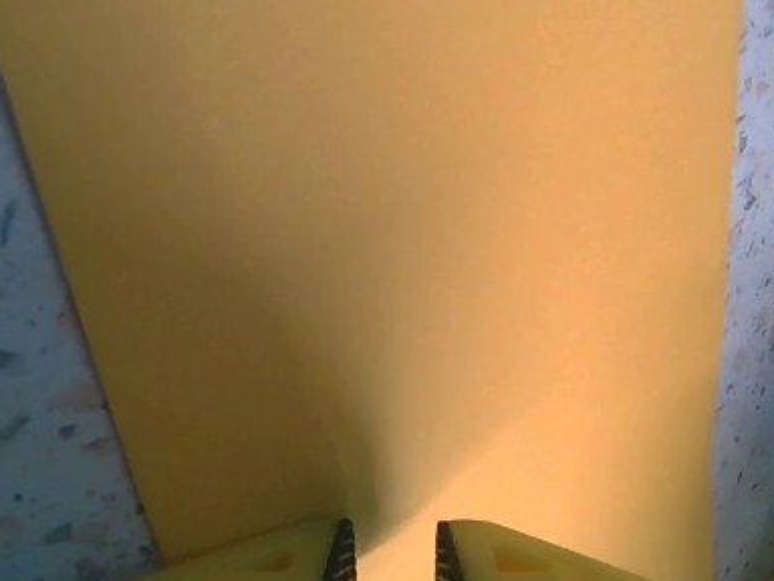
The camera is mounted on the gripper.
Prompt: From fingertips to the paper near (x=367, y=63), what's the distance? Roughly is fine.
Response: 0.06 metres

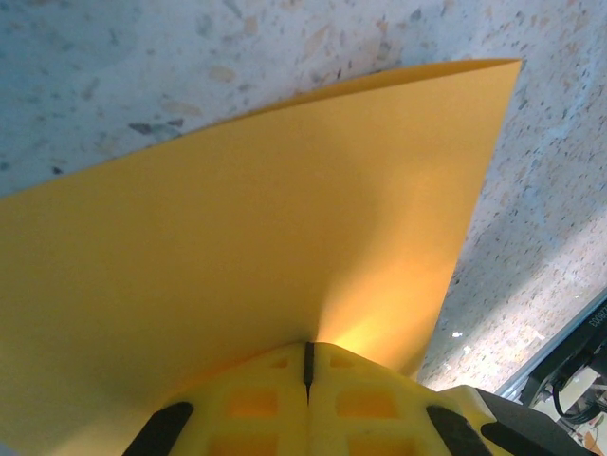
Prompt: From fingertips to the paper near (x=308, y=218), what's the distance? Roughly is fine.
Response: 0.04 metres

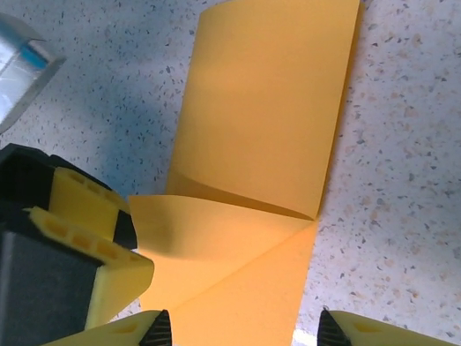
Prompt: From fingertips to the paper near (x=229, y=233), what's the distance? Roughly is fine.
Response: 0.09 metres

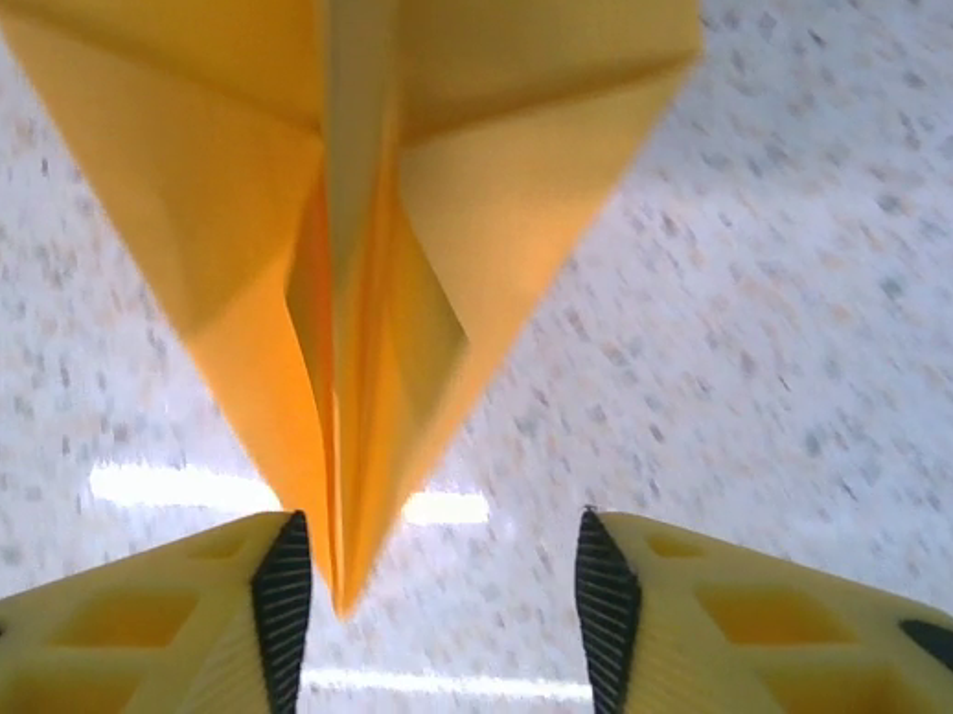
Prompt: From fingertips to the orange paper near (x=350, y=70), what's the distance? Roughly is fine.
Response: 0.08 metres

